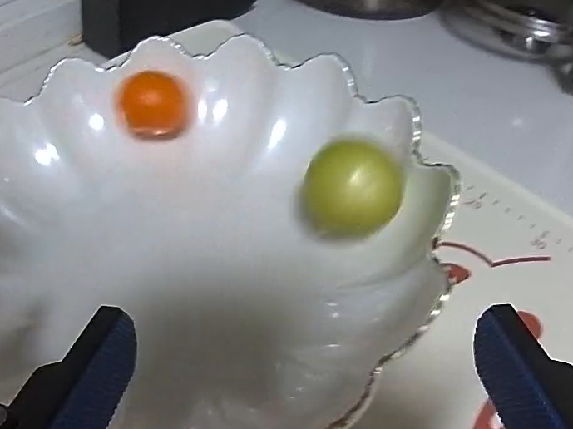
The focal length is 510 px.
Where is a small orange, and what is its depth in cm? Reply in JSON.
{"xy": [151, 100], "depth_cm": 31.4}
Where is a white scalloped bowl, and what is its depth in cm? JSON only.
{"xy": [266, 325], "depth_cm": 24.1}
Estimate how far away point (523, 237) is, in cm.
29.4
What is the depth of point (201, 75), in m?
0.33
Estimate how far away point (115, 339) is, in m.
0.10
